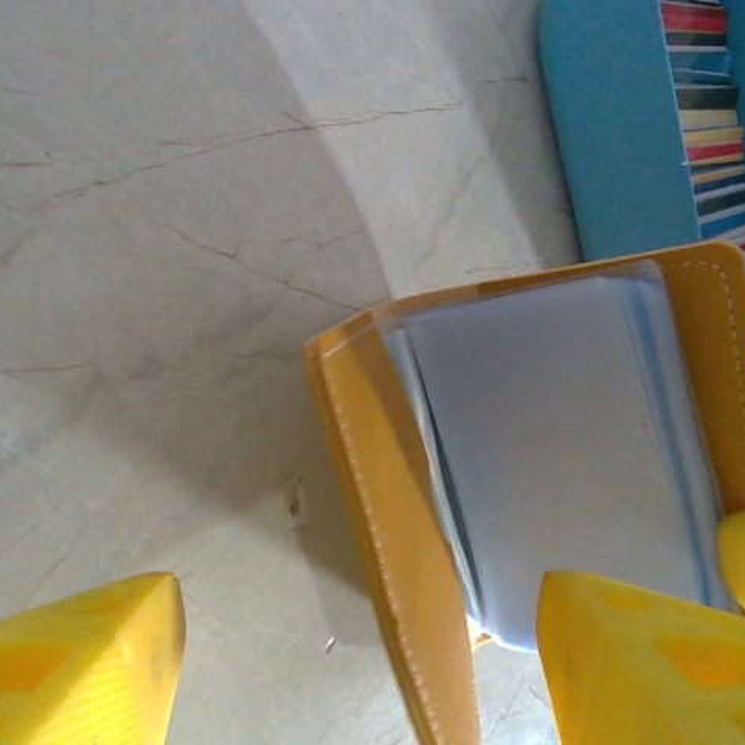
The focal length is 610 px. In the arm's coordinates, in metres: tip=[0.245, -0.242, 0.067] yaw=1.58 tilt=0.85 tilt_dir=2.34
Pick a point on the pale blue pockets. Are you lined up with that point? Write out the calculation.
Pale blue pockets: pixel (565, 450)
Spot straight below the gripper: (212, 556)
Gap right in the picture ≈ 0.051 m
Gap up in the picture ≈ 0.022 m
Picture right, in the arm's axes = (cos(yaw), sin(yaw)) = (cos(1.58), sin(1.58)) = (-0.009, 1.000)
Picture up, in the arm's axes = (-sin(yaw), cos(yaw)) = (-1.000, -0.009)
Move = gap right * picture right + gap up * picture up = 0.051 * (-0.009, 1.000) + 0.022 * (-1.000, -0.009) = (-0.022, 0.051) m
Goal = tip + move = (0.245, -0.242) + (-0.022, 0.051) = (0.223, -0.191) m
Distance to move = sqrt((-0.022)^2 + 0.051^2) = 0.056 m
Lined up (within 0.02 m)? 0.056 >= 0.02, so no
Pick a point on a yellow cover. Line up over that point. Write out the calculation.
Yellow cover: pixel (387, 498)
Spot straight below the gripper: (212, 556)
Gap right in the picture ≈ 0.013 m
Gap up in the picture ≈ 0.014 m
Picture right, in the arm's axes = (cos(yaw), sin(yaw)) = (cos(1.58), sin(1.58)) = (-0.009, 1.000)
Picture up, in the arm's axes = (-sin(yaw), cos(yaw)) = (-1.000, -0.009)
Move = gap right * picture right + gap up * picture up = 0.013 * (-0.009, 1.000) + 0.014 * (-1.000, -0.009) = (-0.014, 0.013) m
Goal = tip + move = (0.245, -0.242) + (-0.014, 0.013) = (0.231, -0.229) m
Distance to move = sqrt((-0.014)^2 + 0.013^2) = 0.019 m
Already lined up (within 0.02 m)? 0.019 < 0.02, so yes
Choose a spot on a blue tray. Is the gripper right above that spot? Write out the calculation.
Blue tray: pixel (612, 138)
Spot straight below the gripper: (212, 556)
Gap right in the picture ≈ 0.119 m
Gap up in the picture ≈ 0.118 m
Picture right, in the arm's axes = (cos(yaw), sin(yaw)) = (cos(1.58), sin(1.58)) = (-0.009, 1.000)
Picture up, in the arm's axes = (-sin(yaw), cos(yaw)) = (-1.000, -0.009)
Move = gap right * picture right + gap up * picture up = 0.119 * (-0.009, 1.000) + 0.118 * (-1.000, -0.009) = (-0.119, 0.118) m
Goal = tip + move = (0.245, -0.242) + (-0.119, 0.118) = (0.126, -0.124) m
Distance to move = sqrt((-0.119)^2 + 0.118^2) = 0.168 m
Lined up (within 0.02 m)? 0.168 >= 0.02, so no
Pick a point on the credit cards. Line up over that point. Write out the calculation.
Credit cards: pixel (711, 132)
Spot straight below the gripper: (212, 556)
Gap right in the picture ≈ 0.180 m
Gap up in the picture ≈ 0.136 m
Picture right, in the arm's axes = (cos(yaw), sin(yaw)) = (cos(1.58), sin(1.58)) = (-0.009, 1.000)
Picture up, in the arm's axes = (-sin(yaw), cos(yaw)) = (-1.000, -0.009)
Move = gap right * picture right + gap up * picture up = 0.180 * (-0.009, 1.000) + 0.136 * (-1.000, -0.009) = (-0.138, 0.179) m
Goal = tip + move = (0.245, -0.242) + (-0.138, 0.179) = (0.107, -0.063) m
Distance to move = sqrt((-0.138)^2 + 0.179^2) = 0.226 m
Already lined up (within 0.02 m)? 0.226 >= 0.02, so no
